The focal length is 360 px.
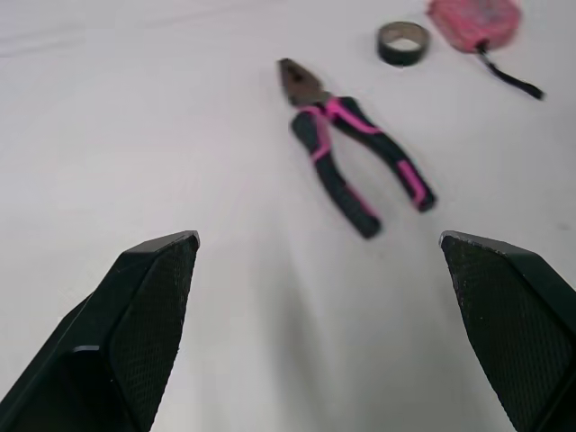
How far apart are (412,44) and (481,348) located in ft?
0.894

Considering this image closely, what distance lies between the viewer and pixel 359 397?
0.155 meters

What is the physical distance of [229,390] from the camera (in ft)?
0.516

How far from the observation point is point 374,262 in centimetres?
18.8

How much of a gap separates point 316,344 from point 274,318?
24mm

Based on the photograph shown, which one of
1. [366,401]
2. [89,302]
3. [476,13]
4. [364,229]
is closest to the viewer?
[89,302]

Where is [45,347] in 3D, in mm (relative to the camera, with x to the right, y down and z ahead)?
(-40, 22, 57)

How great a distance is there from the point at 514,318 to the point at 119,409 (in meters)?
0.076

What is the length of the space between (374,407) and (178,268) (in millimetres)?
115

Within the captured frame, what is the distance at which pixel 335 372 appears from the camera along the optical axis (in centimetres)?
16.2

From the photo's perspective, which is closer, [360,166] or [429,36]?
[360,166]

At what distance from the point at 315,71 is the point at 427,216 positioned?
14.5cm

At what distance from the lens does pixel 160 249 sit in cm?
7.8

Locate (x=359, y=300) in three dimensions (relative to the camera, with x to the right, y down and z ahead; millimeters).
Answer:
(36, 44, 178)

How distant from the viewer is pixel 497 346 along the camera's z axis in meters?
0.075

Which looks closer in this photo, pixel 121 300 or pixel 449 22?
pixel 121 300

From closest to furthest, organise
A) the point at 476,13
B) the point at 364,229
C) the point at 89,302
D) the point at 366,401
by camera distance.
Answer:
1. the point at 89,302
2. the point at 366,401
3. the point at 364,229
4. the point at 476,13

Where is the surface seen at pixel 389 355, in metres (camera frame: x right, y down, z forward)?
(0.047, 0.066, 0.160)

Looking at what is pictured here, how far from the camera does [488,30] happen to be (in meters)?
0.269

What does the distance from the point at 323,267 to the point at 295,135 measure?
0.094 meters

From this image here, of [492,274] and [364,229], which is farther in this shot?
[364,229]

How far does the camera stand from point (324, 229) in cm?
20.0

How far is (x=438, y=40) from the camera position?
28.9 centimetres
